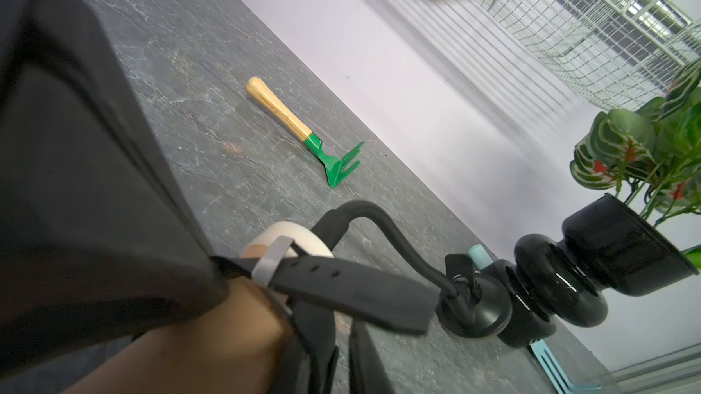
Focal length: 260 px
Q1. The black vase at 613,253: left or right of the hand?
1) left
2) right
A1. 2)

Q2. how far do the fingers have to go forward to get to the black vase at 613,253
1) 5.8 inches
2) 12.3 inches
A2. 1)

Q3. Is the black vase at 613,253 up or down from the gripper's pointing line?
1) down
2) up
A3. 1)

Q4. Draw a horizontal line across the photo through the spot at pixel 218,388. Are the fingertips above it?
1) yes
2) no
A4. 1)

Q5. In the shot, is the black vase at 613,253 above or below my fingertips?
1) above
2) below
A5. 1)

